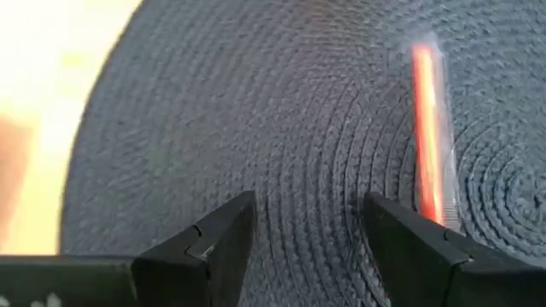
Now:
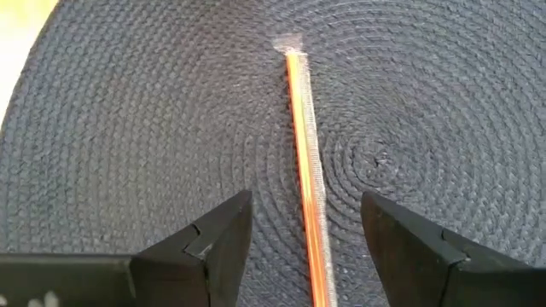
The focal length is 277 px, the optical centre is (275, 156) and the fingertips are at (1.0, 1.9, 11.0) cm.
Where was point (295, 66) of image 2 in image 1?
[431, 67]
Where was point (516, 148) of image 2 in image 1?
out of view
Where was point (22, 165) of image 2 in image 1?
[105, 141]
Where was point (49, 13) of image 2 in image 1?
out of view
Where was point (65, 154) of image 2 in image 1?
[156, 137]
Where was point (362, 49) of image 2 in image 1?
[523, 63]
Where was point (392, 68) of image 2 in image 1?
out of view
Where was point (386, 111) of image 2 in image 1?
out of view
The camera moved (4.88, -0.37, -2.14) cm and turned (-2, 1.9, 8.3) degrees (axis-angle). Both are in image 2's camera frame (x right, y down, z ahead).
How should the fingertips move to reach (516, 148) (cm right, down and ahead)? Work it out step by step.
In image 1: out of view, so can't triangulate
Depth ~ 12.3 cm
Right of the camera ~ 10.9 cm
Down from the camera ~ -0.3 cm
From the fingertips = (right, down, depth) - fingertips = (10.9, -0.3, 12.3) - (1.0, 1.9, 11.0) = (9.9, -2.2, 1.3) cm
Between the fingers? no
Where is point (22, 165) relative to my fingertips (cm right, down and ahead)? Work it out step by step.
In image 1: (105, 141)
Lens distortion: small
Without the rotation = (105, 141) rotated by (2, -1.9, -8.3) degrees = (91, 157)
Shift in x = 91 - 22 = 69 px
Pixels from centre = 91 - 275 = -184 px
Depth = (focal length * move right - pixels from centre * move ahead) / shift = (277 * 4.88 - (-184) * (-2.14)) / 69 = (1351.76 - 393.76) / 69 = 958 / 69 = 13.9 cm
Right of the camera ~ -12.9 cm
Down from the camera ~ 0.4 cm
From the fingertips = (right, down, depth) - fingertips = (-12.9, 0.4, 13.9) - (1.0, 1.9, 11.0) = (-13.9, -1.5, 2.9) cm
Between the fingers? no
